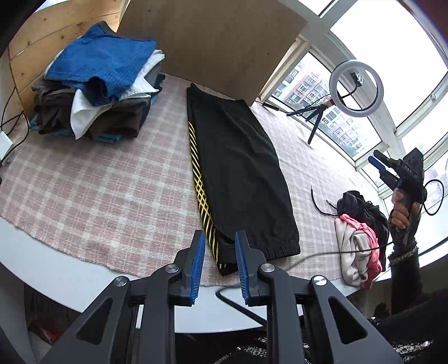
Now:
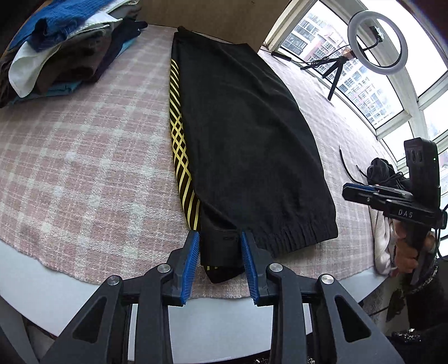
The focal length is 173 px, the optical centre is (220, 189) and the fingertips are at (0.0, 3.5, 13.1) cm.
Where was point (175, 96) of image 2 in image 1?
[195, 159]
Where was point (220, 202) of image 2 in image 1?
[226, 228]
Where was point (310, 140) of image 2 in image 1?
[283, 189]
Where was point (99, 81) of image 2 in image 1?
[137, 136]
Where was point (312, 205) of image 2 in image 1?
[282, 232]
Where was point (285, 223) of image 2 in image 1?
[264, 244]
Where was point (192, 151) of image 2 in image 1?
[209, 200]
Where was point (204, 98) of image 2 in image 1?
[214, 160]
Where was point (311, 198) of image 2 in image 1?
[282, 228]
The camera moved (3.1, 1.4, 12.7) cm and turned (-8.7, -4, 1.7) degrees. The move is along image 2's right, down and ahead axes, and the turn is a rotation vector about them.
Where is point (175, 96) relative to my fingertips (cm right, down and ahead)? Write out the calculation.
Same point in image 1: (195, 159)
Lens distortion: too large to triangulate
Depth by eye ≈ 19.9 cm
Right of the camera ≈ -6.1 cm
Down from the camera ≈ -12.3 cm
From the fingertips = (right, down, depth) - fingertips = (-6.1, -12.3, 19.9) - (0.0, 3.5, 13.1) = (-6.1, -15.8, 6.8) cm
Between the fingers? no
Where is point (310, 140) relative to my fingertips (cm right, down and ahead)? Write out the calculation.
Same point in image 1: (283, 189)
Lens distortion: too large to triangulate
Depth by eye ≈ 24.3 cm
Right of the camera ≈ 14.4 cm
Down from the camera ≈ -7.9 cm
From the fingertips = (right, down, depth) - fingertips = (14.4, -7.9, 24.3) - (0.0, 3.5, 13.1) = (14.4, -11.4, 11.2) cm
Between the fingers? no
